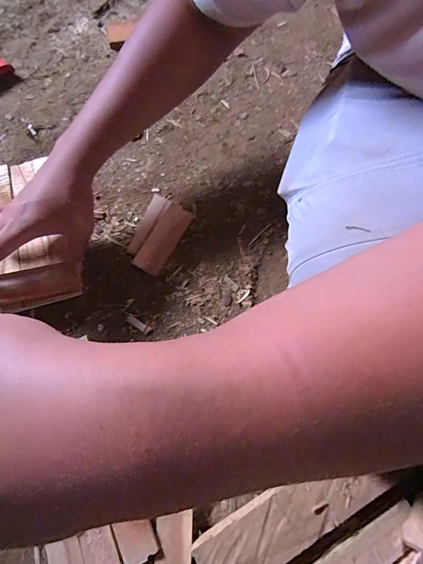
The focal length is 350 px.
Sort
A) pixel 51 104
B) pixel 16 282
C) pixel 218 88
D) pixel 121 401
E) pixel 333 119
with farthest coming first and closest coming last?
pixel 218 88
pixel 51 104
pixel 16 282
pixel 333 119
pixel 121 401

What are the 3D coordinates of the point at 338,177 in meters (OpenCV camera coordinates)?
(0.091, -0.079, 0.266)

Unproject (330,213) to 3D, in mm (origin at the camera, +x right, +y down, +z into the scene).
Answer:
(80, -49, 253)

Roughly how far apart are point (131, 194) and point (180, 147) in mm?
108

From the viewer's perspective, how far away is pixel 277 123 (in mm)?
536

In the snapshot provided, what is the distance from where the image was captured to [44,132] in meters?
0.47

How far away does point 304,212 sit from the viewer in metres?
0.28

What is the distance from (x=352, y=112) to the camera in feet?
0.99

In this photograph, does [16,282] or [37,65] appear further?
[37,65]

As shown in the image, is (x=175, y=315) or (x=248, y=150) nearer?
(x=175, y=315)

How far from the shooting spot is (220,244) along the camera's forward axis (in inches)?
18.48

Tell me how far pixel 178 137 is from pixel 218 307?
10.50 inches

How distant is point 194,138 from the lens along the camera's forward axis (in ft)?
1.69

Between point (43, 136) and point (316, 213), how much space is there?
1.381 feet

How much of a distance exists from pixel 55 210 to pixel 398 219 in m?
0.30

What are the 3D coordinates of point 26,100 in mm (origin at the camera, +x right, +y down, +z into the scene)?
(-292, -287, 486)

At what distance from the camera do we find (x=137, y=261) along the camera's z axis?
44.3 centimetres

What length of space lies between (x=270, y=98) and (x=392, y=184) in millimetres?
389

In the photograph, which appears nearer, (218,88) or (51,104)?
(51,104)

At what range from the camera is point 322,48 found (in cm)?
58.3

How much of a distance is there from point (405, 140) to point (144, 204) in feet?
1.03

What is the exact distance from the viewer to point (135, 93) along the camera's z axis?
352 mm

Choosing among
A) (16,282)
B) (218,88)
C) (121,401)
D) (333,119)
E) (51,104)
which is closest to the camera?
(121,401)
